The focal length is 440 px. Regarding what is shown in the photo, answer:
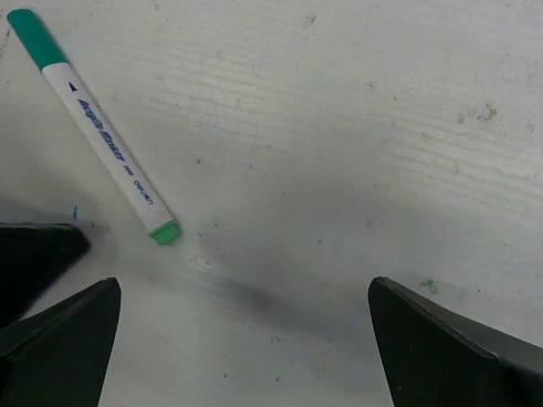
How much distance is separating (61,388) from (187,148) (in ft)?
0.362

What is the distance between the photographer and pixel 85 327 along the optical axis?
11.4 cm

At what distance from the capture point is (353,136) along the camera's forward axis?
17.1cm

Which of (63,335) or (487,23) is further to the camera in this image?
(487,23)

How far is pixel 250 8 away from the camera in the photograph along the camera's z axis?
174 millimetres

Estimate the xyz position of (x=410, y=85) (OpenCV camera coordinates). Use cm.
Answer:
(5.2, -4.4, 16.6)

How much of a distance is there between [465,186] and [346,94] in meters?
0.056

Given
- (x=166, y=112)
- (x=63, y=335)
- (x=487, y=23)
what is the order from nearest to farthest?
(x=63, y=335), (x=487, y=23), (x=166, y=112)

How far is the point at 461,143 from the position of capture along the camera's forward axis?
0.538ft

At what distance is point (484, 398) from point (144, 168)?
15.4 cm

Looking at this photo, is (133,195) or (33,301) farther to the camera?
(133,195)

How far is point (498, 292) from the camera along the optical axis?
16.7 centimetres

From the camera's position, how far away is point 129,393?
0.668 ft

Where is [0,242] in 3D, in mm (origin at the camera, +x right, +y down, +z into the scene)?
(-102, 15, 157)

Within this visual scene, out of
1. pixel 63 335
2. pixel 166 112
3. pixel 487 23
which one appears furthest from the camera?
pixel 166 112

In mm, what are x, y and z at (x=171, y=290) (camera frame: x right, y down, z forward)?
(-45, 39, 193)

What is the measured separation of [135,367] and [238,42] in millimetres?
154

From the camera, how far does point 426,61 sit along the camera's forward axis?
0.164 metres

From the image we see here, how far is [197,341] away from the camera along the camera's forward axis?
0.635 ft

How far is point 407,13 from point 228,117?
7.8 cm

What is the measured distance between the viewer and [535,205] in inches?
6.35

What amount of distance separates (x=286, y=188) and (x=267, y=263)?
3.3 centimetres

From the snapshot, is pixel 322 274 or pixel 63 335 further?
pixel 322 274
